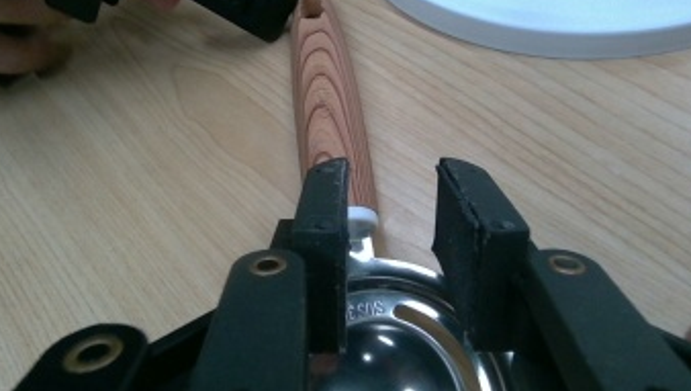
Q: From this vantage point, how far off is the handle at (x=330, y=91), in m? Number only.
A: 0.155
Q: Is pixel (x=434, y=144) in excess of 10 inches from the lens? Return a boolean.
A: False
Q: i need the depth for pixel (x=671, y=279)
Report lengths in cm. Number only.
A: 11.6
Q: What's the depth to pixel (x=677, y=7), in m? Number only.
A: 0.149
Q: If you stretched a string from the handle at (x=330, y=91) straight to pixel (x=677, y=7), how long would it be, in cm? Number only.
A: 12.7
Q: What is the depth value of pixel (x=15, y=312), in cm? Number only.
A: 15.1
